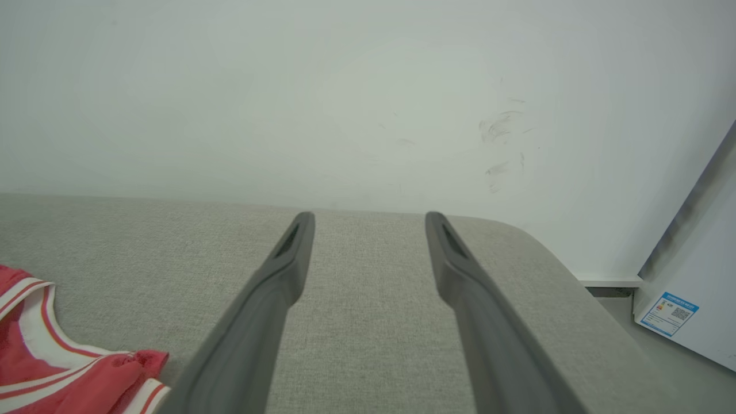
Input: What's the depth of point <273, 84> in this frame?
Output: Roughly 52.3 cm.
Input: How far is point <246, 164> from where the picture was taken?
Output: Roughly 59.1 cm.
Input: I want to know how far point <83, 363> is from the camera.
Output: Roughly 18.9 cm.
